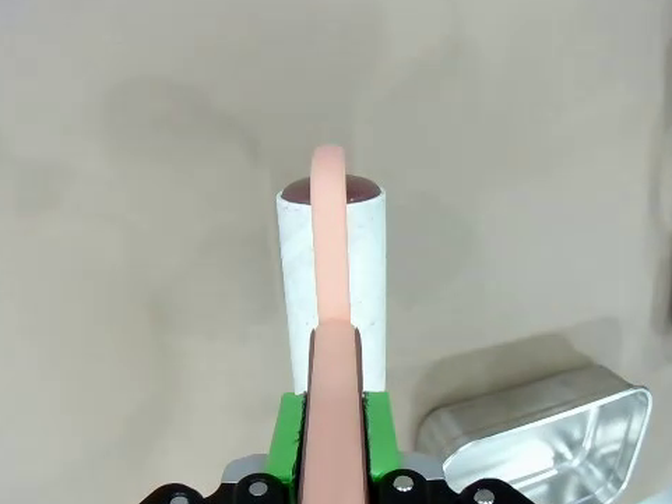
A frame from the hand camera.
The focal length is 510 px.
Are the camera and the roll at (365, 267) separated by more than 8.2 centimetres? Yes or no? yes
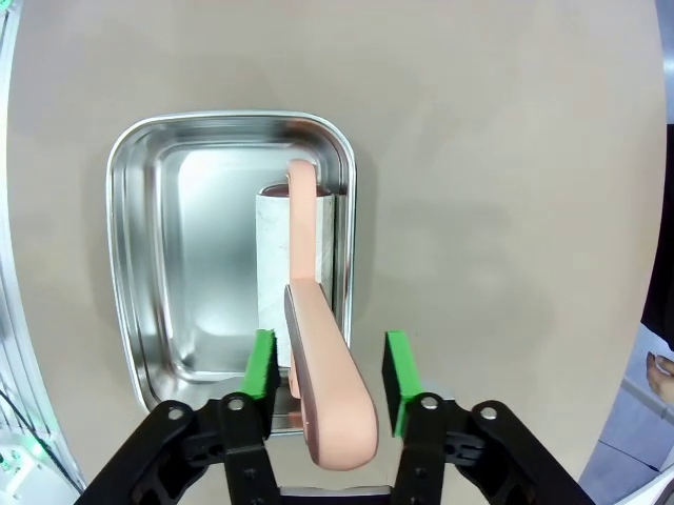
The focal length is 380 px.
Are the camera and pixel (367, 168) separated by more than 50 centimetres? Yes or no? no
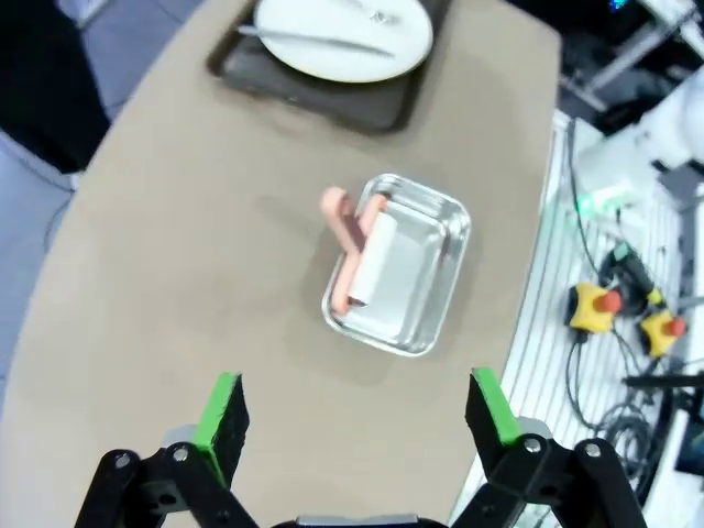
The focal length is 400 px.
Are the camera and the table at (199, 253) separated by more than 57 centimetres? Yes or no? no
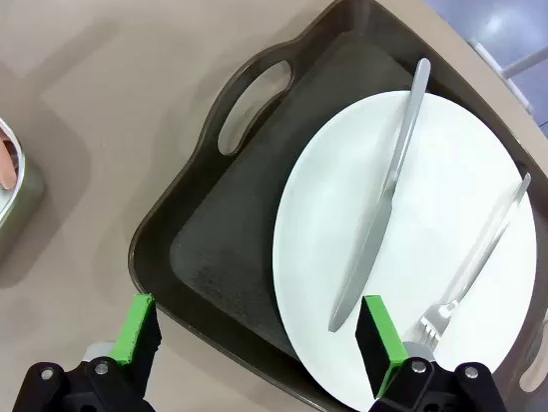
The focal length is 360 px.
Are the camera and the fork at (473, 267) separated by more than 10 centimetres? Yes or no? yes
